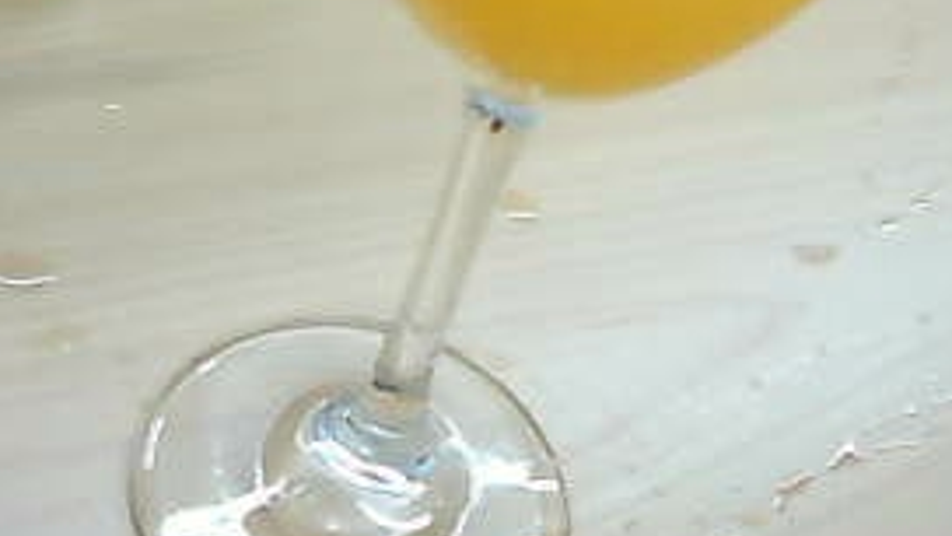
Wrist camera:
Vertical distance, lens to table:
21 cm
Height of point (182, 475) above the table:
0 cm
